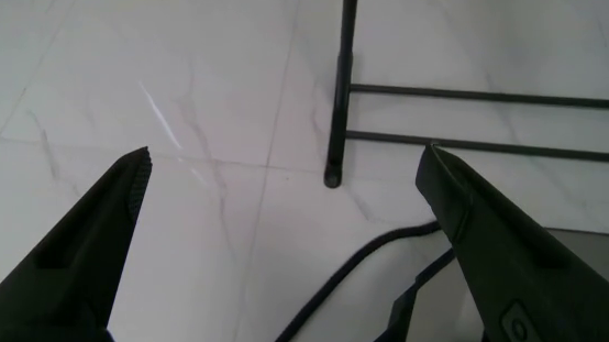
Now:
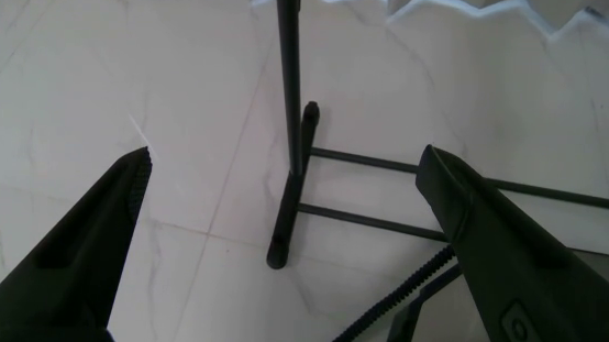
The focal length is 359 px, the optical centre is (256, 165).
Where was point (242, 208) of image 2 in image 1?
[295, 142]
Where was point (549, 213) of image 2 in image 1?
[569, 119]
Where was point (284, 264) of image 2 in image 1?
[339, 184]
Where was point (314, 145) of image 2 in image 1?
[353, 82]
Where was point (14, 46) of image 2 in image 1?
[56, 26]
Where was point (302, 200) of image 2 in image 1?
[348, 129]
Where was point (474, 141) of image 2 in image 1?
[495, 66]
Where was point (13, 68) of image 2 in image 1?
[59, 46]
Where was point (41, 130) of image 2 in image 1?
[96, 96]
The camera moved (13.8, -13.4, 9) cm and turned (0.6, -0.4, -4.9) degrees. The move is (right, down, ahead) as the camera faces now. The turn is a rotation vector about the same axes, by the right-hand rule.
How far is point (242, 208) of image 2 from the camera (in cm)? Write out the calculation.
Match in image 1: (295, 142)
Lens distortion: small
Without the rotation = (295, 142) rotated by (-0.6, 0.4, 4.9) degrees = (299, 149)
Disparity in y = 149 - 208 = -59 px
Pixels from centre = 149 - 165 = -16 px
Depth = (focal length * move down - pixels from centre * move ahead) / disparity = (359 * (-13.4) - (-16) * 9) / (-59) = (-4810.6 - (-144)) / (-59) = -4666.6 / (-59) = 79.1 cm
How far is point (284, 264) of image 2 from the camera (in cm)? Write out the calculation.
Match in image 1: (339, 184)
Lens distortion: small
Without the rotation = (339, 184) rotated by (-0.6, 0.4, 4.9) degrees = (340, 195)
Disparity in y = 195 - 264 = -69 px
Pixels from centre = 195 - 165 = 30 px
Depth = (focal length * move down - pixels from centre * move ahead) / disparity = (359 * (-13.4) - 30 * 9) / (-69) = (-4810.6 - 270) / (-69) = -5080.6 / (-69) = 73.6 cm
